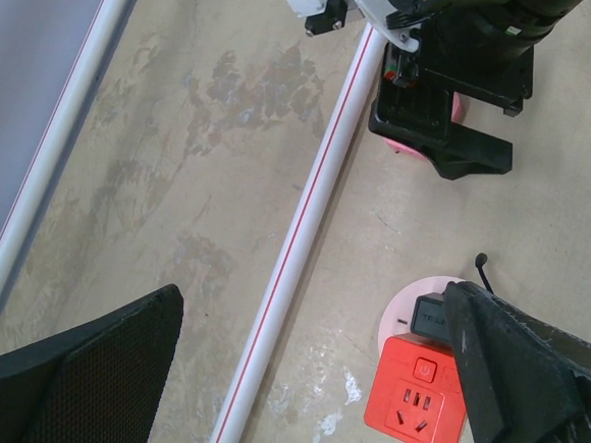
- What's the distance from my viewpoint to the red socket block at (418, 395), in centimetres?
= 26.9
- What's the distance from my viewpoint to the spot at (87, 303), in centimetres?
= 52.6
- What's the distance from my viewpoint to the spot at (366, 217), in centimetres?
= 39.6
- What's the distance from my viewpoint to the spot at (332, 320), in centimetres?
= 39.0
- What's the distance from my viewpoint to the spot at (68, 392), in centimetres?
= 9.1
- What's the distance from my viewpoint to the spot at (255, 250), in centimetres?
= 44.1
